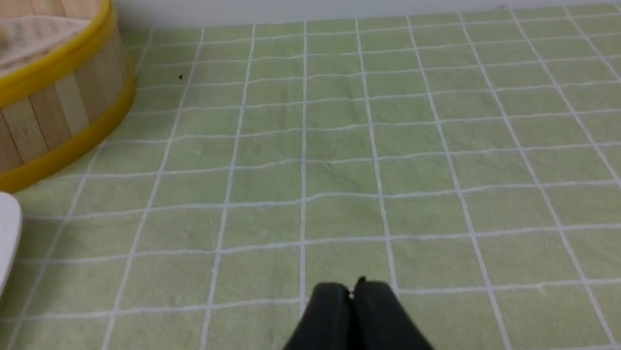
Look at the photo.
Point column 456, row 256 lies at roughly 35.2 cm from the camera.
The distance between the camera and point column 482, row 52 comes out to 54.5 cm.
Taking depth into account, point column 482, row 52 and point column 508, row 167 are 16.5 cm apart.
